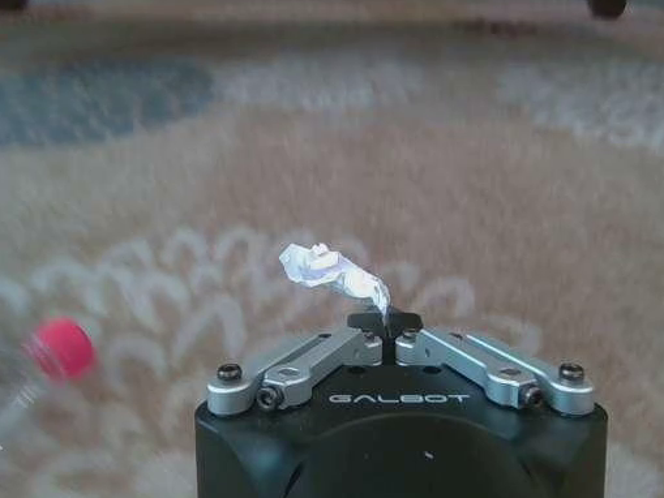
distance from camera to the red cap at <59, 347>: 25.7 centimetres.
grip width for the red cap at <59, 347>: 3.4 centimetres.
